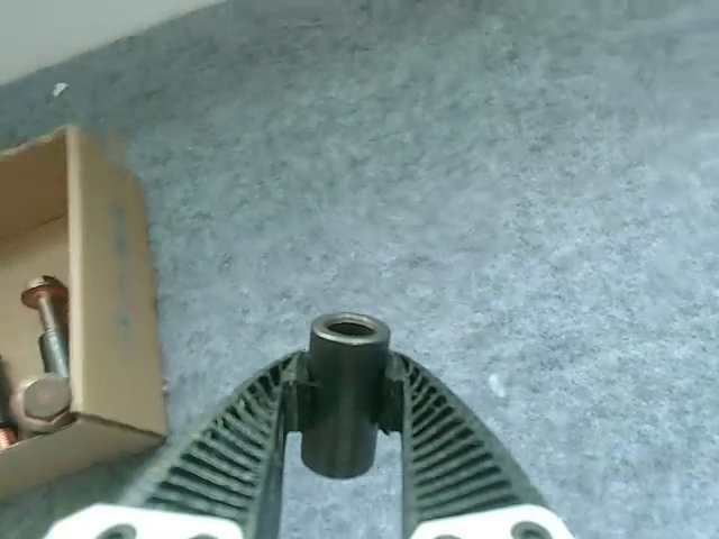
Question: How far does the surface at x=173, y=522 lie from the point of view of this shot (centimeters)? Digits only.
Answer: 7.1

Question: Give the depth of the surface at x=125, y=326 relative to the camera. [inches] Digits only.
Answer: 8.7

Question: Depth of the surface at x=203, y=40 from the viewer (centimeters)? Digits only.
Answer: 34.1

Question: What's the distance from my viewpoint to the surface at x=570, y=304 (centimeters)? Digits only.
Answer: 20.5

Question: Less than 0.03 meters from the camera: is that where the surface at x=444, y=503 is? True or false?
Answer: False

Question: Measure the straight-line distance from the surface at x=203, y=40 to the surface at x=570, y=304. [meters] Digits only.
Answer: 0.289

